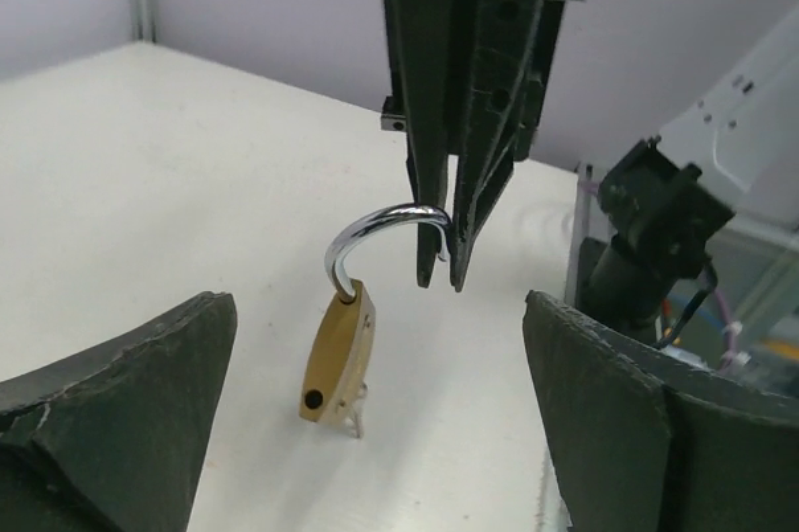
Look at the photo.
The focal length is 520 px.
> What's the forward offset of the brass padlock @ (x=332, y=385) from the fingertips along the tool axis?
0.016m
> Need the left-right offset of the brass padlock @ (x=332, y=385) wrt the fingertips.
0.020m to the left
